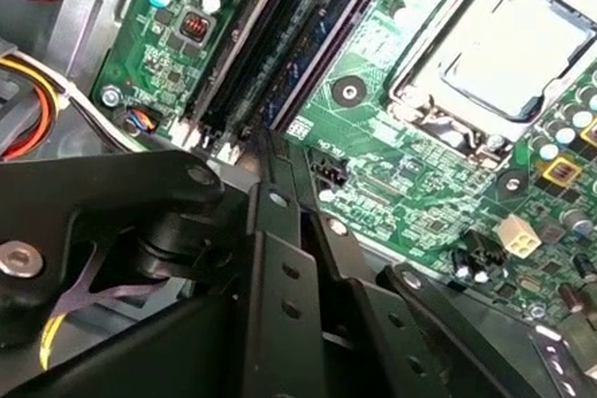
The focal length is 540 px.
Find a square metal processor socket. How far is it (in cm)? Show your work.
Pixel: (525, 23)
Endpoints: (442, 3), (574, 82)
Size in pixels = √((574 - 442)² + (82 - 3)²) = 154 px
Physical size ≈ 5.2 cm
Depth = focal length × physical size / size in pixels = 540 × 5.2 / 154 = 18.2 cm
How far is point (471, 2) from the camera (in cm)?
16.6
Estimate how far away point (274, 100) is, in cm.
18.4
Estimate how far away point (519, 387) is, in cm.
9.9
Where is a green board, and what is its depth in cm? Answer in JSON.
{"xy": [414, 195], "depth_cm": 21.0}
